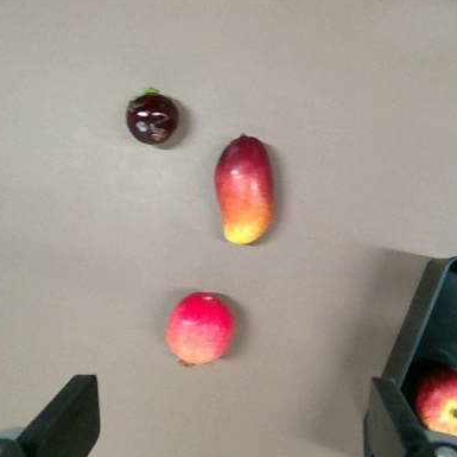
Question: Would the round red fruit at pixel [200, 329] be narrow enough for fingers opened to 14 centimetres? Answer yes or no.
Answer: Yes.

Question: Does the small dark fruit at pixel [152, 112] have a width below 2 centimetres? Answer yes or no.
Answer: No.

Question: Without touching the camera, which way should the apple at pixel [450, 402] be moved sideways so that it's centred horizontally in the frame?
Answer: Left.

Question: On the screen, to get to the round red fruit at pixel [200, 329], which vertical direction does the apple need to take?
Answer: Up.

Question: To bring the round red fruit at pixel [200, 329] to the apple, is the motion to the right or to the left in the image?
Answer: Right.

